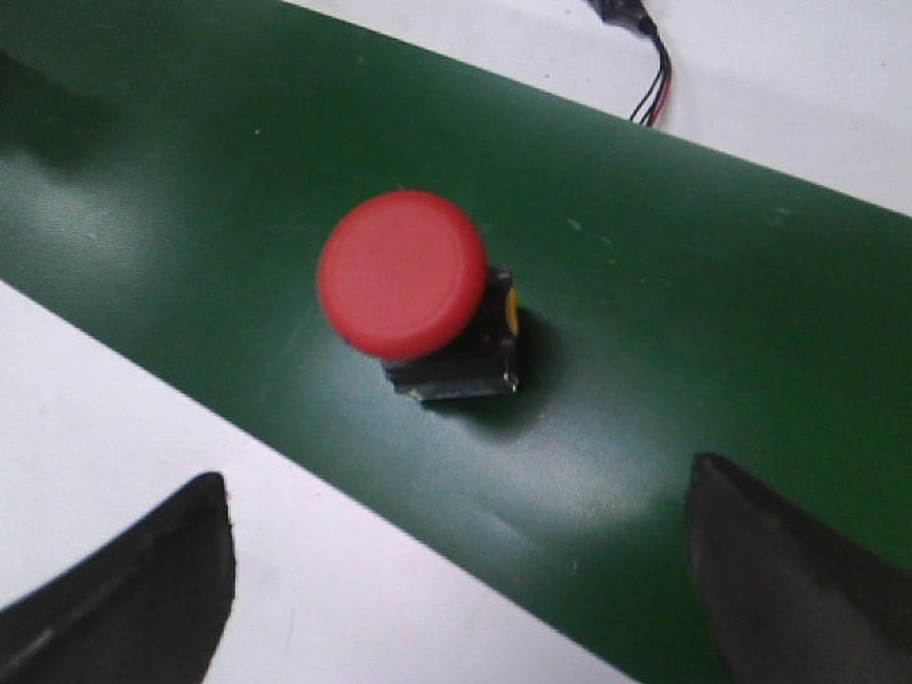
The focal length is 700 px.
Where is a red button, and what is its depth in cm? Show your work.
Pixel: (403, 264)
Edges: (401, 191), (401, 359)
Apparent size = 359 - 191 = 168 px
Physical size: about 3.8 cm
Depth = focal length * physical size / apparent size = 700 * 3.8 / 168 = 15.8 cm
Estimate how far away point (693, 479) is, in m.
0.111
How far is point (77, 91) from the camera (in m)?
0.285
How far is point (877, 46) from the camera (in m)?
0.295
